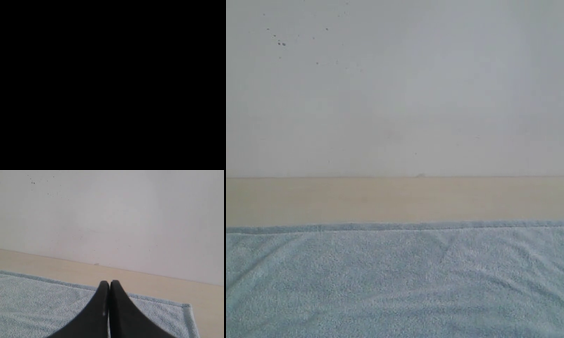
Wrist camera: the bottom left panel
The range from the camera to point <151, 287> is 0.59 meters.
The scene depth at the towel at <42, 303> is 0.47 meters.
Of point <157, 313> and point <68, 290>, the camera is closer to point <157, 313>.
Seen from the camera, point <81, 239> lies at a depth of 0.72 meters.
Measured in 3D, the distance from the towel at <42, 303> to point <68, 290> is 0.09 meters.
